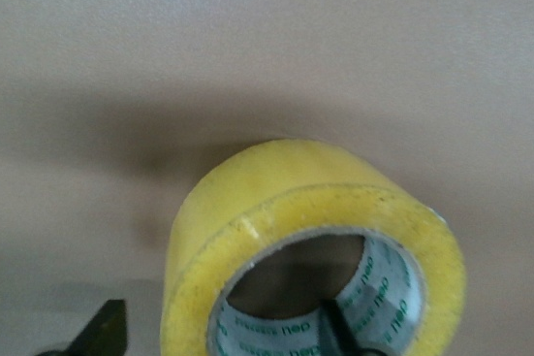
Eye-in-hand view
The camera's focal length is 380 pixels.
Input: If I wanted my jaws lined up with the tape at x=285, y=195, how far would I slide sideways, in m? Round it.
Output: Right 0.02 m.
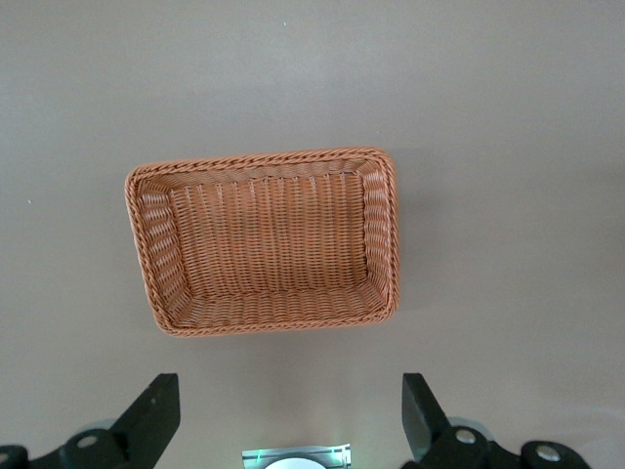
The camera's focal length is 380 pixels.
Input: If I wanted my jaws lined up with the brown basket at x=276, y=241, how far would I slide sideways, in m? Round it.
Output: Left 0.05 m.
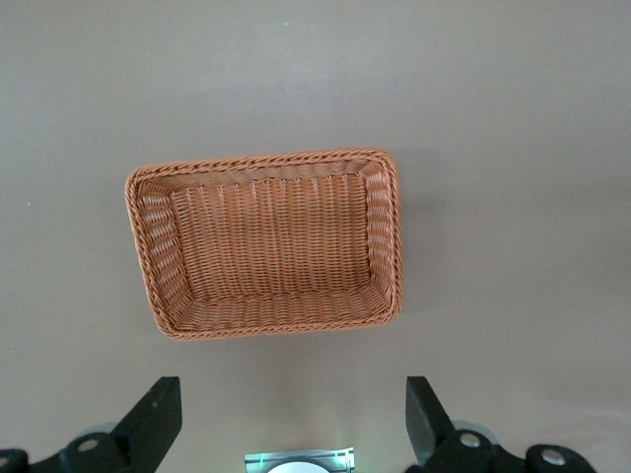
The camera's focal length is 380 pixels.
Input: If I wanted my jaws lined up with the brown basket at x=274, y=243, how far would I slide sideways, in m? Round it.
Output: Left 0.05 m.
